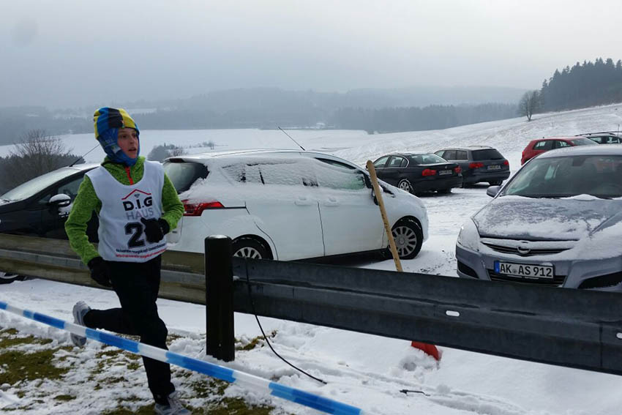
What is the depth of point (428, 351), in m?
4.512
